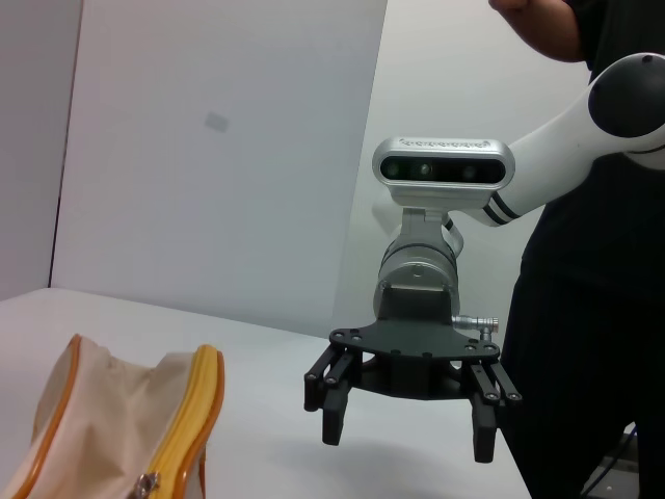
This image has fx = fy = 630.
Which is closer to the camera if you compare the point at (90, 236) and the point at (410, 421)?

point at (410, 421)

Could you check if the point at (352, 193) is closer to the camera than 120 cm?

Yep.

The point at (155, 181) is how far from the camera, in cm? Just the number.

88.6

